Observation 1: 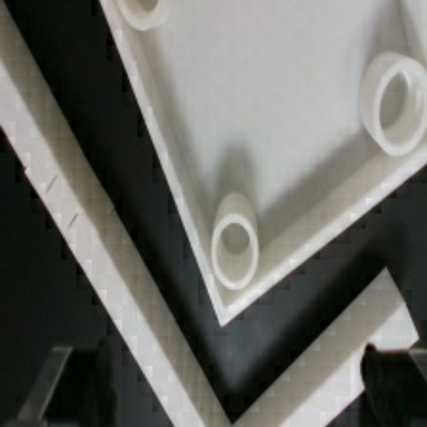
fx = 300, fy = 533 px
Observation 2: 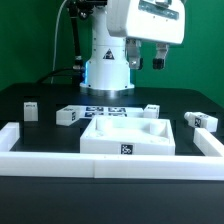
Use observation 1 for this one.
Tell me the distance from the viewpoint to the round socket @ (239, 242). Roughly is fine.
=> 233 millimetres.
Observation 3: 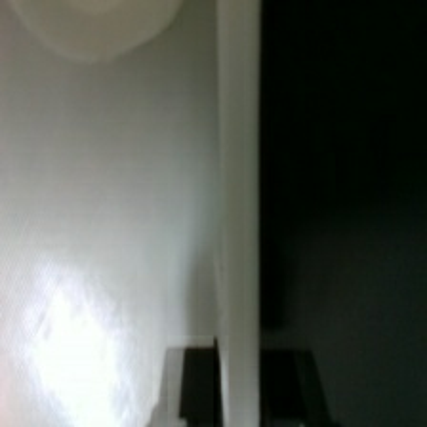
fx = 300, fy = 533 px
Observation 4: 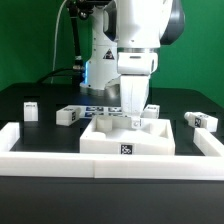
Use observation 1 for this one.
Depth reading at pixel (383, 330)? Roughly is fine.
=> 209 millimetres.
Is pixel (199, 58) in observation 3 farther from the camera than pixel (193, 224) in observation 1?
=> No.
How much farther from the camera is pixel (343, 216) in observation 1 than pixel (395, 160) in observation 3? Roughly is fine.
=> 112 millimetres.
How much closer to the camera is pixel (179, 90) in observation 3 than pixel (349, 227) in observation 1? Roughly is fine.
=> 157 millimetres.
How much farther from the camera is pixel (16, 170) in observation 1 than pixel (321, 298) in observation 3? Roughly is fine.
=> 143 millimetres.
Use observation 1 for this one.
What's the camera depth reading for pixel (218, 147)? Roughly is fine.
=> 217 millimetres.
